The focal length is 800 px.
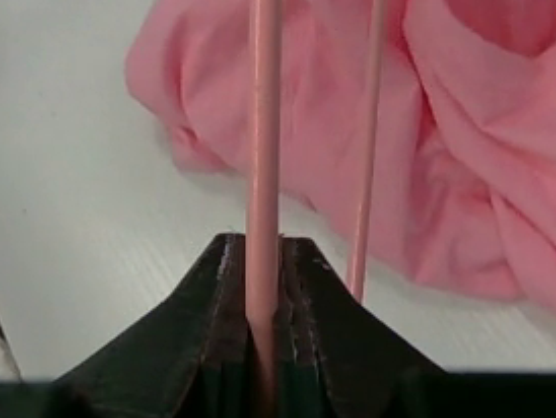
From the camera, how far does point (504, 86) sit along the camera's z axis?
319 mm

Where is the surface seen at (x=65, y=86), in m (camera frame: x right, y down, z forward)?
(-0.121, -0.070, 0.450)

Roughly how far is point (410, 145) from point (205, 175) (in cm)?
11.8

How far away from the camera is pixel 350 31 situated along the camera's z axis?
32.3 cm

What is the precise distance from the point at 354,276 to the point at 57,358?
0.17 m

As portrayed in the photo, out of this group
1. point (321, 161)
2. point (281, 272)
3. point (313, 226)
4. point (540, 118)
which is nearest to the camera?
point (281, 272)

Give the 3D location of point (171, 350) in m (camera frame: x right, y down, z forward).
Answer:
(-0.012, 0.015, 0.089)

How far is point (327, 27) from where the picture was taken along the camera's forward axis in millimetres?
323

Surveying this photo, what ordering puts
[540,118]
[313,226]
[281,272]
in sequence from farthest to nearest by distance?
[313,226] > [540,118] > [281,272]

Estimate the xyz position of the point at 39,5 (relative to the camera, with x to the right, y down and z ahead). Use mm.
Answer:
(-144, -124, 473)

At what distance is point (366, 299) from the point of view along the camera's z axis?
0.35 m

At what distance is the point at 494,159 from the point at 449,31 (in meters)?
0.06

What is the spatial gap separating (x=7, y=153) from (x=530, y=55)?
11.51 inches

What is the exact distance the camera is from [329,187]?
33.2 cm

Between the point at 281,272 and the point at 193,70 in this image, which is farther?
the point at 193,70

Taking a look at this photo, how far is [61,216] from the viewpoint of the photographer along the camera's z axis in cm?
43.1

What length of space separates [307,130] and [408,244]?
2.45 inches

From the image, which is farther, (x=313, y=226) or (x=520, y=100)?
(x=313, y=226)

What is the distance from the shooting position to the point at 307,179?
1.103ft

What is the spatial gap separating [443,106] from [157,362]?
0.26 m

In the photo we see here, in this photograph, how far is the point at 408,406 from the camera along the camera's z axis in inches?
1.59

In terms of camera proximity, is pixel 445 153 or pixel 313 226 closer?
pixel 445 153

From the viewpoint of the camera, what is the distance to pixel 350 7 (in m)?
0.32
